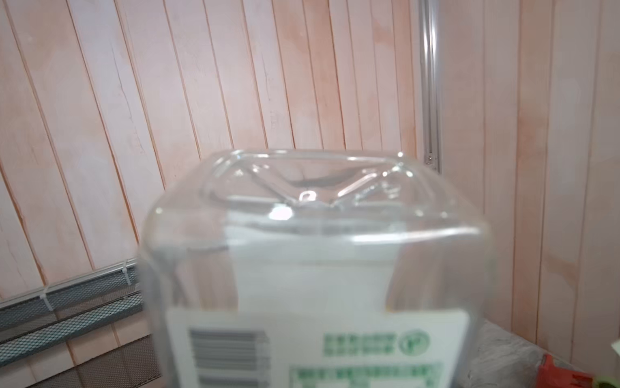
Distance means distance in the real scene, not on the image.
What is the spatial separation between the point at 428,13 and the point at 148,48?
66.4 cm

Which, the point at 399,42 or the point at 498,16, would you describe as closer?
the point at 498,16

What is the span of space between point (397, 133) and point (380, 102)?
99 millimetres

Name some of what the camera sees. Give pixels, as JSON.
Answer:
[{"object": "clear square plastic bottle", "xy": [314, 272]}]

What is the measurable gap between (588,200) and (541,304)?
0.267 metres

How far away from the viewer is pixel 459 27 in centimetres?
66.7

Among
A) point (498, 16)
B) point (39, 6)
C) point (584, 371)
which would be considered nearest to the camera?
point (39, 6)

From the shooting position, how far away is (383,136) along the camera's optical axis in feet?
2.421

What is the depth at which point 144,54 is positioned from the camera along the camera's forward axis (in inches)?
18.46

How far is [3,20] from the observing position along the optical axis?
1.256ft

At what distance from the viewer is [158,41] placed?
47.6cm

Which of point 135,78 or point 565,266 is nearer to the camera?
point 135,78

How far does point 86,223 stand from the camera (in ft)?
1.523

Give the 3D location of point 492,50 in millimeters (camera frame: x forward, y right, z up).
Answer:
(620, 420, 309)

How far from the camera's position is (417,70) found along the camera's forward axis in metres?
0.749

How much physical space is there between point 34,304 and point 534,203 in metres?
0.962

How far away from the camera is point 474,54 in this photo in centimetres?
65.5

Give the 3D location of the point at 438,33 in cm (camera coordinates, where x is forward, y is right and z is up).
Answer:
(71.2, 33.9, 39.8)
